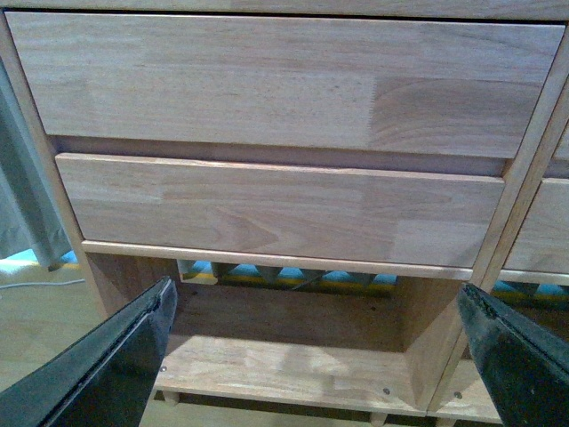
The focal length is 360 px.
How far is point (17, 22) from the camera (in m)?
0.356
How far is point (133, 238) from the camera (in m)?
0.499
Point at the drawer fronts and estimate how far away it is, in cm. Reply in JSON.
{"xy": [267, 209], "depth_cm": 44.7}
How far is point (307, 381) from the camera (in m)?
0.710
